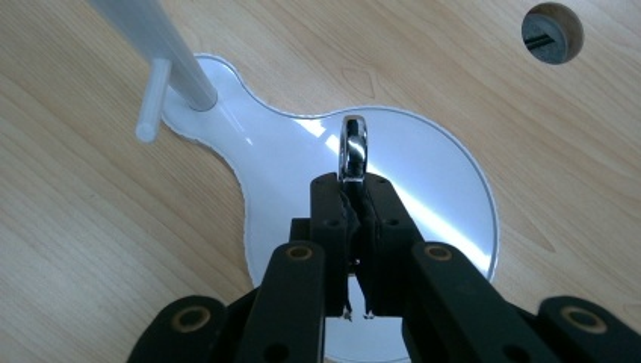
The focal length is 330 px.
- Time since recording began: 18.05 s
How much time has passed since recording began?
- 18.05 s have passed since recording began.
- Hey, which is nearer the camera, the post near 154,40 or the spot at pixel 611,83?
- The post near 154,40 is the nearer one.
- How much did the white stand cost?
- The photo can't tell us what the white stand cost.
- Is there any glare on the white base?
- Yes, bright reflected streaks.
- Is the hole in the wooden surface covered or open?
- The hole in the wooden surface is open.
